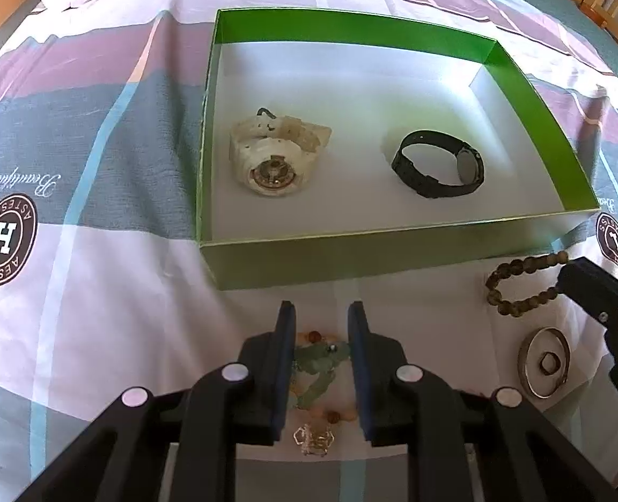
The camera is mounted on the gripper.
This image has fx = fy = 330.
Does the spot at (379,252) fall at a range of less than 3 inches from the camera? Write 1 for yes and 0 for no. 0
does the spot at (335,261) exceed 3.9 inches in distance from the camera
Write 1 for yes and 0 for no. 1
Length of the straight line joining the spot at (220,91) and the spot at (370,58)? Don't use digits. six inches
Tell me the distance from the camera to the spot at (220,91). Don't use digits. ten inches
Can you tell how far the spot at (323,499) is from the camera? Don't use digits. six inches
